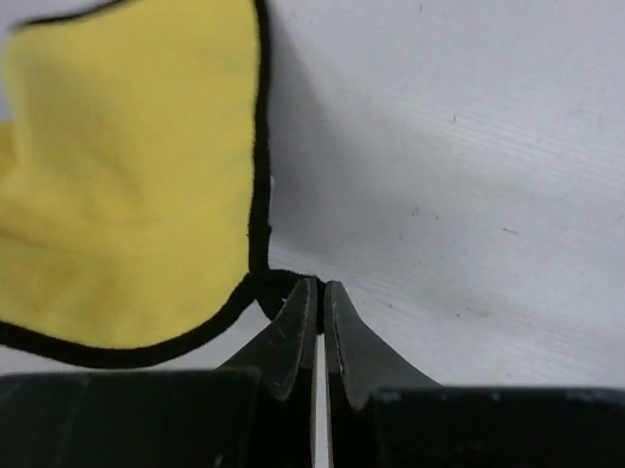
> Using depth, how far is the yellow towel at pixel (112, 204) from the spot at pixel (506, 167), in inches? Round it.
10 inches
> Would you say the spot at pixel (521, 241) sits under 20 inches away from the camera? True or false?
true
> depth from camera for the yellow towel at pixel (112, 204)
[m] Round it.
0.33 meters
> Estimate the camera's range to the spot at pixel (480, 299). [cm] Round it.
30 centimeters
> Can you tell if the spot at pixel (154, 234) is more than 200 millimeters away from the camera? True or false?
true
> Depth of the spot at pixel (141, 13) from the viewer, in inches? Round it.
13 inches
